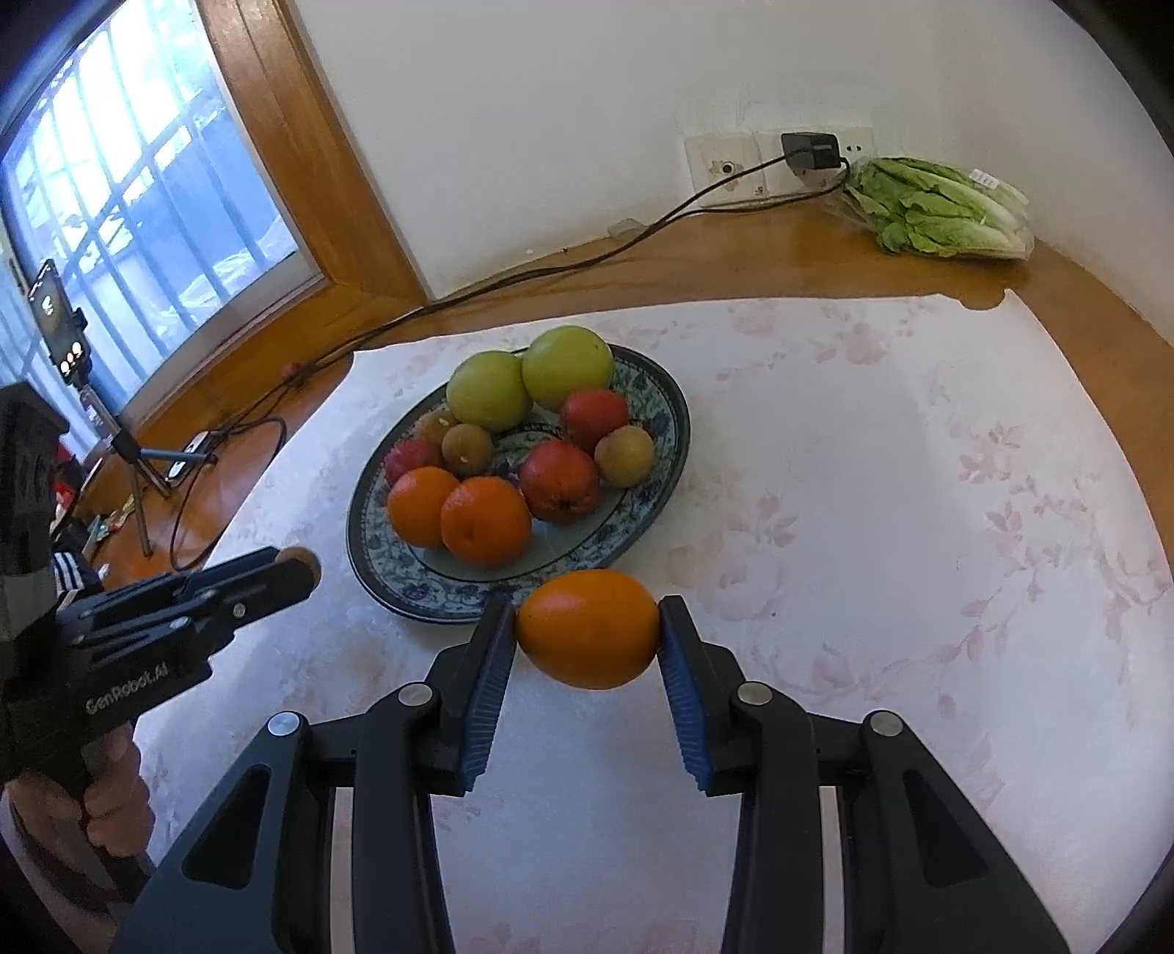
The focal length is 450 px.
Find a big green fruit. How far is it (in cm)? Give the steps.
Pixel: (569, 359)
Edge pixels: (524, 385), (606, 344)
Size in the image = sqrt((606 - 524)**2 + (385 - 344)**2) = 92 px
Physical size ~ 4.4 cm
Depth = focal length * physical size / size in the image = 450 * 4.4 / 92 = 21.5 cm
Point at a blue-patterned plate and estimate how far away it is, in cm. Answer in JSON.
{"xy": [422, 584], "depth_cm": 18.3}
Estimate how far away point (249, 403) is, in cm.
48.2
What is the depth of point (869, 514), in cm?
15.1
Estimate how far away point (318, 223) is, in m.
0.358
